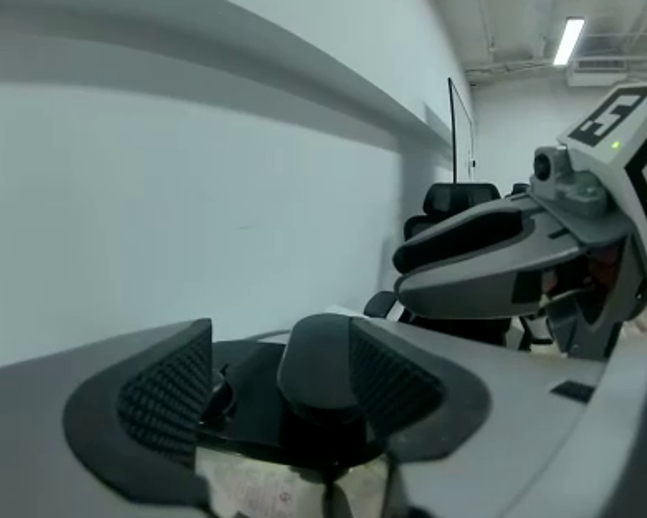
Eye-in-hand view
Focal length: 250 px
1. is the point at (176, 65) behind the point at (422, 252) depth-wise
Answer in JSON.
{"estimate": true}
2. Which sits closer to the camera, the point at (472, 22) or the point at (316, 217), in this frame? Answer in JSON.
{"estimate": "point at (316, 217)"}
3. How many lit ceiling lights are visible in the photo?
One
4. In this picture, how far from the camera is the long shallow ledge at (186, 27)? (in inches) Answer in JSON.
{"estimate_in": 12.1}
5. distance from camera to the point at (432, 5)? (in inches) Answer in JSON.
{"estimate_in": 61.6}
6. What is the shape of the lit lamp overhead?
The lit lamp is a long, narrow rectangle.
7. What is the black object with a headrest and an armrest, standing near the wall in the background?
An office chair
